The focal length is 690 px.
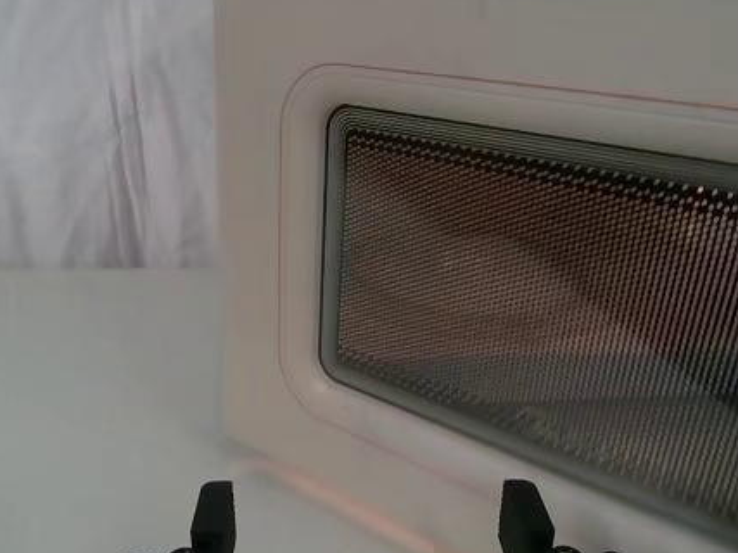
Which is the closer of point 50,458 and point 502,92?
point 502,92

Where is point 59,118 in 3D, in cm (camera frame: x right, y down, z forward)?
(-29.1, -14.9, 62.4)

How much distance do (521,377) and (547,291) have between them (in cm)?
3.9

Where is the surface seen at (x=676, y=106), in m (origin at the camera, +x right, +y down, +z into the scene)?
(0.094, -0.052, 0.215)

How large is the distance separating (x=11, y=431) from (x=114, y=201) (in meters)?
0.312

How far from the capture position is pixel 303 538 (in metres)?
0.332

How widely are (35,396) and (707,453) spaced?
38.3 cm

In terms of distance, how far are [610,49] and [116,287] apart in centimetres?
48.0

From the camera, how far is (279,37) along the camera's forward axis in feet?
0.927

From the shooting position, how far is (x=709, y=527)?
0.248 m

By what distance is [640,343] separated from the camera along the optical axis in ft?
0.821

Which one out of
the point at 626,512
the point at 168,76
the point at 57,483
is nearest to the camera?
the point at 626,512

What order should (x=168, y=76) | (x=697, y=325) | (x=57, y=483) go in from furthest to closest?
(x=168, y=76)
(x=57, y=483)
(x=697, y=325)

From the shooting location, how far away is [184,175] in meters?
0.660

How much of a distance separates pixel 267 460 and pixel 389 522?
81 millimetres

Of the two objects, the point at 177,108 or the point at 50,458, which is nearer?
the point at 50,458

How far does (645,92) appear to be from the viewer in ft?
0.714

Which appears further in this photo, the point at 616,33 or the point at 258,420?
the point at 258,420

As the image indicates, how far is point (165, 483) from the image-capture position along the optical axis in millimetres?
365

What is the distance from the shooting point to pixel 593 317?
257 mm

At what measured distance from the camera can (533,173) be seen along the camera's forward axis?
253mm

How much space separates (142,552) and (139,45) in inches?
18.25

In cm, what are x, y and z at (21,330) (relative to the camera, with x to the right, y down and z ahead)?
(-26.6, 4.2, 50.9)
